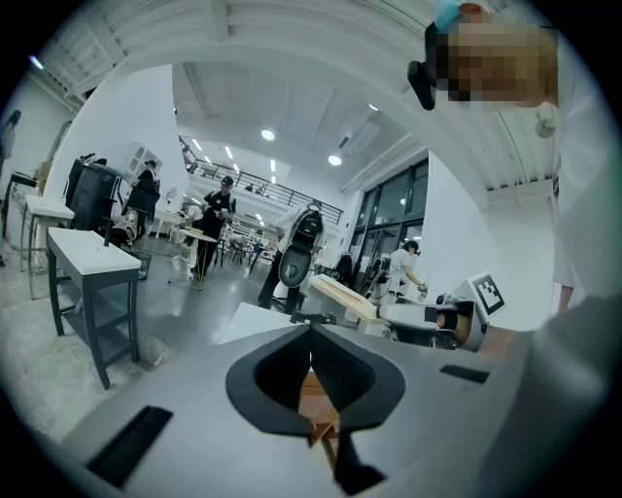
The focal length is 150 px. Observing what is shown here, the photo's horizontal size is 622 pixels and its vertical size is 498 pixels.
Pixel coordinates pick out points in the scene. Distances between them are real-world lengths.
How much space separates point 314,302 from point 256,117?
7.16 meters

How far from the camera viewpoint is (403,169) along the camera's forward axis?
408.5cm

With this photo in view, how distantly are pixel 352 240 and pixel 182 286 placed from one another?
5.66 metres

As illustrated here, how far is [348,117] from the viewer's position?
3684 mm

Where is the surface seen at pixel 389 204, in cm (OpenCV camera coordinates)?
(268.9, -149.5, 448.5)

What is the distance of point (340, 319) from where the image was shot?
7.868 ft

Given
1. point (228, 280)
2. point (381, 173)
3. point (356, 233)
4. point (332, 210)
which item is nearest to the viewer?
point (228, 280)

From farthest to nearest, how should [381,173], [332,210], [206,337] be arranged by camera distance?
1. [332,210]
2. [381,173]
3. [206,337]

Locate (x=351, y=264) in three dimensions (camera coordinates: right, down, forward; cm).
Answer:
(143.3, 52.6, 491.4)

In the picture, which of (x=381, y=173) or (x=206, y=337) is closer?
(x=206, y=337)

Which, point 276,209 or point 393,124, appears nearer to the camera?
point 393,124

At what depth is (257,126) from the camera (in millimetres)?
5072

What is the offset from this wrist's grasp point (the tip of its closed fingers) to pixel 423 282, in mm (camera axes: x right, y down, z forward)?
(2007, 547, 2074)

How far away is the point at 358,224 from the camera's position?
237.80 inches

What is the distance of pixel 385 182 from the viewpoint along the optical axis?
197.68 inches

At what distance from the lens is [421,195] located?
10.672 ft

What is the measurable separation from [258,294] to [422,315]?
2.55 m

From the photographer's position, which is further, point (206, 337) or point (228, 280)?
point (228, 280)

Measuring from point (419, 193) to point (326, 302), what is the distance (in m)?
3.84

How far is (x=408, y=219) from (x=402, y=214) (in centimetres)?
37.7

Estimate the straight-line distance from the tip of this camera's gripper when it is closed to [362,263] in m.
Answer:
4.92

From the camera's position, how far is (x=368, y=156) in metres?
5.00

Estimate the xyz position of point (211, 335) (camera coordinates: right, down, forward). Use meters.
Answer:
(-0.861, 0.757, 1.029)

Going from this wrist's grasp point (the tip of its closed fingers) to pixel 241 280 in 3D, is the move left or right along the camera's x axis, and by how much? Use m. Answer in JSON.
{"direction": "left", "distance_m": 1.387}

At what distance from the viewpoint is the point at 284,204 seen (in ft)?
21.96

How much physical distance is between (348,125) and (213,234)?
17.119ft

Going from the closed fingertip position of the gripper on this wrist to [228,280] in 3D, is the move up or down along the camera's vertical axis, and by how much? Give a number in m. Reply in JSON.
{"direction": "down", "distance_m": 0.541}
